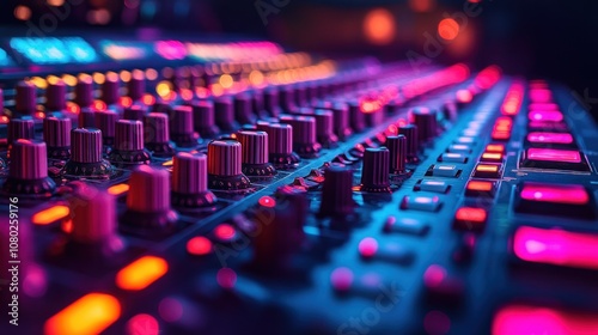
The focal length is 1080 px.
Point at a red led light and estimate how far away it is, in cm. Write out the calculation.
Pixel: (555, 193)
Edges: (522, 190), (589, 196)
Apparent span = √((589 - 522)² + (196 - 190)²) = 67 px
Actual span ≈ 1.9 cm
Depth = focal length · actual span / apparent span = 1080 · 1.9 / 67 = 30.6 cm
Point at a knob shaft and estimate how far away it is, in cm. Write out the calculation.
Pixel: (376, 170)
Edges: (374, 192), (377, 148)
Apparent span = √((377 - 374)² + (192 - 148)²) = 44 px
Actual span ≈ 1.2 cm
Depth = focal length · actual span / apparent span = 1080 · 1.2 / 44 = 29.5 cm
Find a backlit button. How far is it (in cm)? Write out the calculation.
Pixel: (555, 200)
Edges: (517, 196), (593, 203)
Apparent span = √((593 - 517)² + (203 - 196)²) = 76 px
Actual span ≈ 2.1 cm
Depth = focal length · actual span / apparent span = 1080 · 2.1 / 76 = 29.8 cm
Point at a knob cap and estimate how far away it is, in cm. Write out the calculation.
Pixel: (150, 201)
Edges: (147, 165), (151, 229)
Apparent span = √((151 - 147)² + (229 - 165)²) = 64 px
Actual span ≈ 1.5 cm
Depth = focal length · actual span / apparent span = 1080 · 1.5 / 64 = 25.3 cm
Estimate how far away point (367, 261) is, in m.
0.246
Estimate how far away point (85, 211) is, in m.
0.239
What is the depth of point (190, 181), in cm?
27.6
